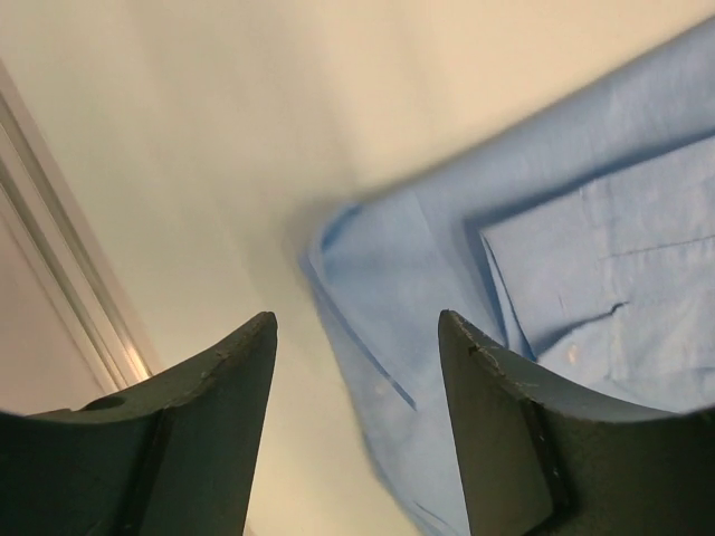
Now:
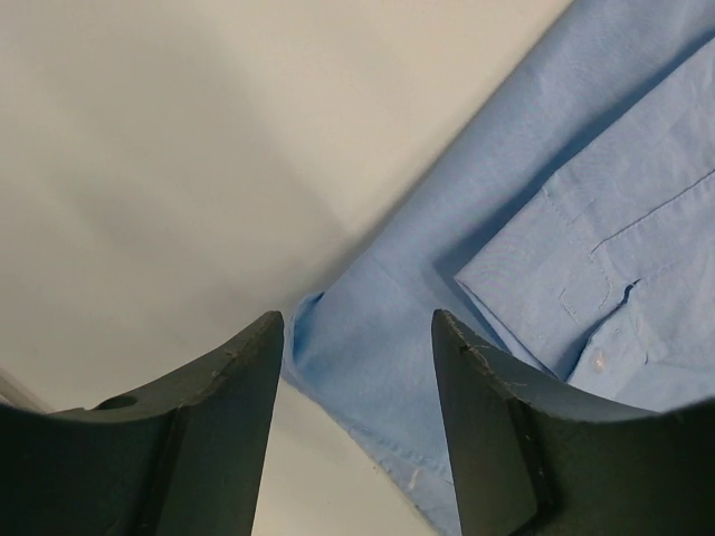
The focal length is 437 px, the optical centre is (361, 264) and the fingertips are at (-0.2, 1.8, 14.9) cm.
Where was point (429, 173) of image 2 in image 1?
[490, 140]
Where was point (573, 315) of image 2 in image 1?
[564, 306]
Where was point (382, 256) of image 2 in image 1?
[422, 196]
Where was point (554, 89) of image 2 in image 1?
[620, 111]
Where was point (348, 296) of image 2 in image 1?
[379, 219]
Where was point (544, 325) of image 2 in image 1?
[538, 303]
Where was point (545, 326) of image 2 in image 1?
[538, 305]
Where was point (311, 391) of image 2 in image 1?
[324, 283]
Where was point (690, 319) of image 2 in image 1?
[657, 354]
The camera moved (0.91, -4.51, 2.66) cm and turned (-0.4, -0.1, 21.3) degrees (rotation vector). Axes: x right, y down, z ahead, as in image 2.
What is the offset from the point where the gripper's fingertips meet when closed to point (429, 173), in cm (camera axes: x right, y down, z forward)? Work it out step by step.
Match in image 1: (490, 140)
Lens distortion: small
Without the rotation = (490, 140) rotated by (0.4, 0.1, -21.3) degrees = (437, 98)
Shift in y = 98 - 173 = -75 px
Pixels from centre = 98 - 264 = -166 px
Depth = (focal length × move down - pixels from centre × move ahead) / shift = (437 × (-4.51) - (-166) × 2.66) / (-75) = (-1970.87 - (-441.56)) / (-75) = -1529.31 / (-75) = 20.4 cm
Right of the camera = (x - centre x) × depth / focal length = (429 - 361) × 20.4 / 437 = 3.2 cm
Down from the camera = (y - centre y) × depth / focal length = (173 - 264) × 20.4 / 437 = -4.2 cm
From the fingertips = (right, down, depth) - fingertips = (3.2, -4.2, 20.4) - (-0.2, 1.8, 14.9) = (3.4, -6.0, 5.5) cm
Between the fingers? no
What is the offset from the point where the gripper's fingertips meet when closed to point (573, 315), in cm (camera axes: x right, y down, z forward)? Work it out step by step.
Match in image 1: (564, 306)
Lens distortion: small
Without the rotation = (564, 306) rotated by (0.4, 0.1, -21.3) degrees = (566, 226)
Shift in y = 226 - 315 = -89 px
Pixels from centre = 226 - 264 = -38 px
Depth = (focal length × move down - pixels from centre × move ahead) / shift = (437 × (-4.51) - (-38) × 2.66) / (-89) = (-1970.87 - (-101.08)) / (-89) = -1869.79 / (-89) = 21.0 cm
Right of the camera = (x - centre x) × depth / focal length = (573 - 361) × 21.0 / 437 = 10.2 cm
Down from the camera = (y - centre y) × depth / focal length = (315 - 264) × 21.0 / 437 = 2.5 cm
From the fingertips = (right, down, depth) - fingertips = (10.2, 2.5, 21.0) - (-0.2, 1.8, 14.9) = (10.4, 0.7, 6.1) cm
Between the fingers? no
